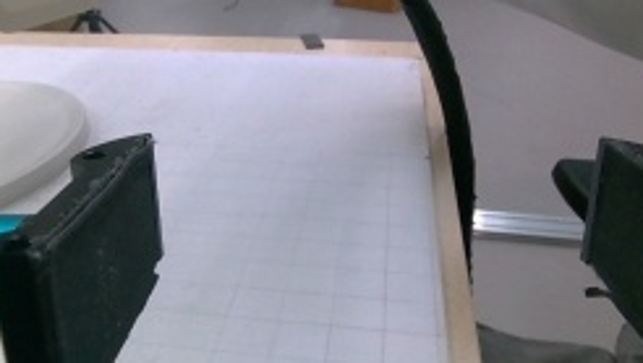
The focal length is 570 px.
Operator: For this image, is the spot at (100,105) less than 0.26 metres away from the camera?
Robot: no
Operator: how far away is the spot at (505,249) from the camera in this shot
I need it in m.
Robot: 1.370
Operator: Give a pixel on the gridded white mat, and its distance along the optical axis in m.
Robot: (309,220), 0.330 metres
